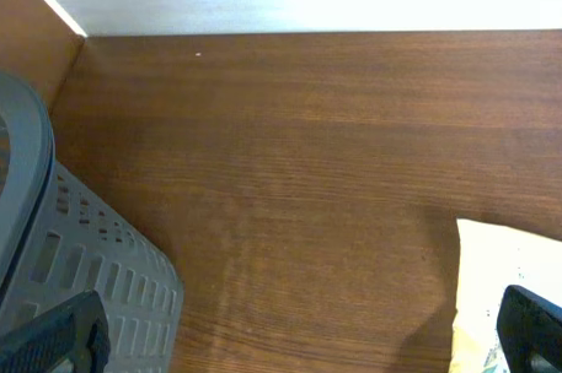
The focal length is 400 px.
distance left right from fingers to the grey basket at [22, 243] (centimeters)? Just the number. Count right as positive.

-12.0

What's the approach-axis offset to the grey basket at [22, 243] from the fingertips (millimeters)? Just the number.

67

